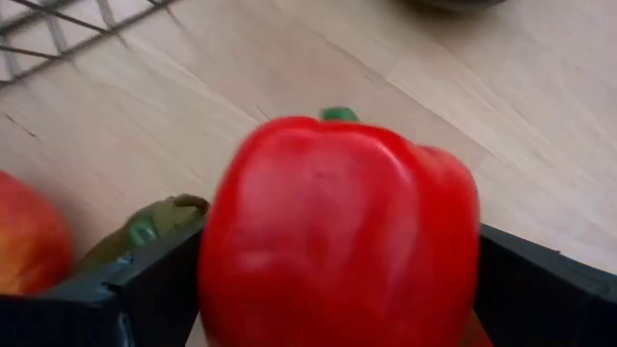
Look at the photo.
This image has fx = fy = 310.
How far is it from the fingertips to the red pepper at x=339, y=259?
0.043 meters

